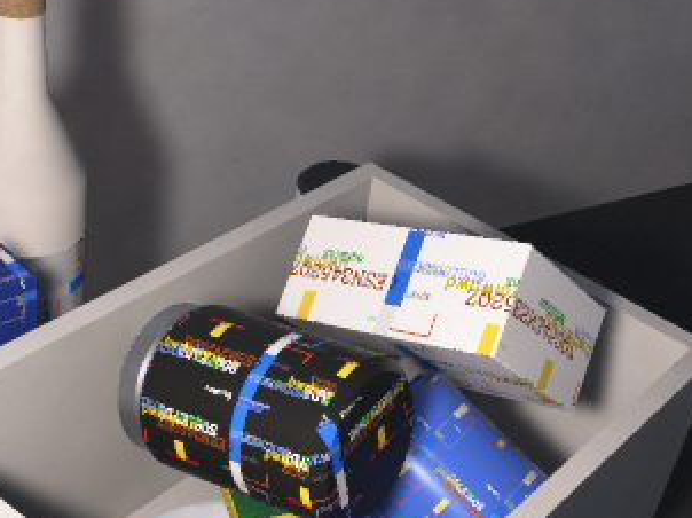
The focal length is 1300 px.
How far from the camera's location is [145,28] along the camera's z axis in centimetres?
118.6

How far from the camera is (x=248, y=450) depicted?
597mm

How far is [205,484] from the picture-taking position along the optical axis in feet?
2.701

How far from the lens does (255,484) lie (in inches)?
23.81

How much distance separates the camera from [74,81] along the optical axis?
1.176 meters

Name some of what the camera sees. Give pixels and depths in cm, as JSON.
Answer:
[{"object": "jar", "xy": [269, 411], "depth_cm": 59.2}, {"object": "box", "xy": [447, 305], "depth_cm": 67.2}]

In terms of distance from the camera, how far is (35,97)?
72.1 centimetres

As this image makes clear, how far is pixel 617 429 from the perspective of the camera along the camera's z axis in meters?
0.663
